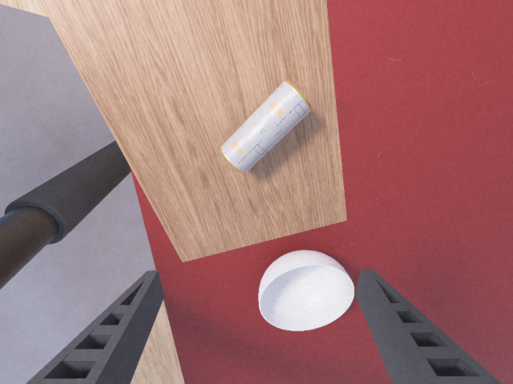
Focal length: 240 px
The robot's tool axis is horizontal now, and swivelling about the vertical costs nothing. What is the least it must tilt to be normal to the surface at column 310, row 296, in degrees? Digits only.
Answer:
42
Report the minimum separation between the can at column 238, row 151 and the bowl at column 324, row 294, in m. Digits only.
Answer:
0.172
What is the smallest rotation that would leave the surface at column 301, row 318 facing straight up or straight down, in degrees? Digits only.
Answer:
80
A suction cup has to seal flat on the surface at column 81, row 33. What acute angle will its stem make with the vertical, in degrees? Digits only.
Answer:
0
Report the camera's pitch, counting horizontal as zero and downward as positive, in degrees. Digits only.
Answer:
62
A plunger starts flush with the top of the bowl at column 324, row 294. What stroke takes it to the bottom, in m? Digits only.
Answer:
0.080
